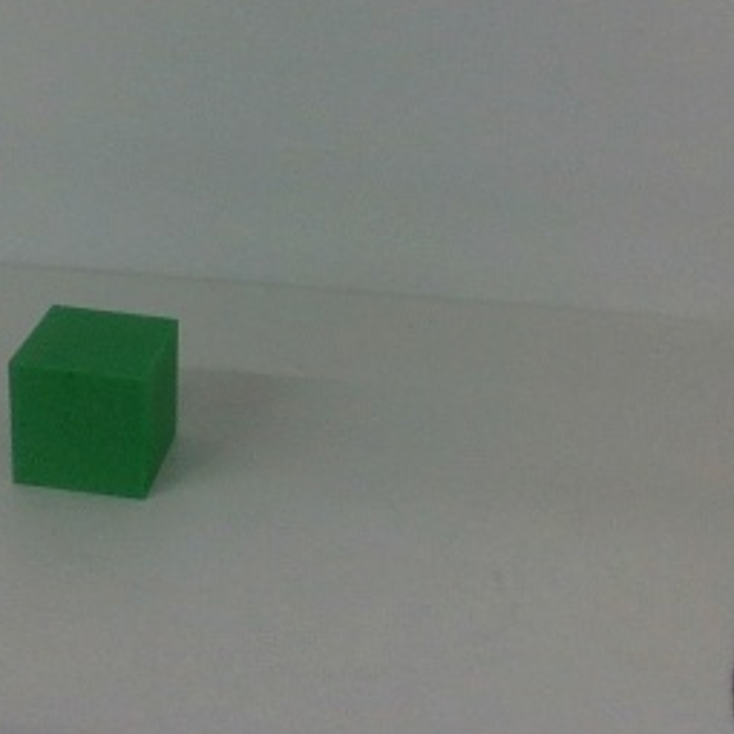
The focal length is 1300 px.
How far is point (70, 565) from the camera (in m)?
0.441
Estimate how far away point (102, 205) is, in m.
0.645
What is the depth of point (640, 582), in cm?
45.2
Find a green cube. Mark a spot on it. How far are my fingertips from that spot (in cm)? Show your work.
Where the fingertips would meet: at (340, 605), depth: about 11.9 cm
Green cube: at (93, 398), depth: about 46.8 cm
Forward = object depth - fingertip depth = 46.8 - 11.9 = 34.9 cm
Right of the fingertips: about -6.7 cm
Down from the fingertips: about 2.0 cm
Total distance = sqrt(forward^2 + right^2 + down^2) = sqrt(34.9^2 + (-6.7)^2 + 2.0^2) = 35.6 cm
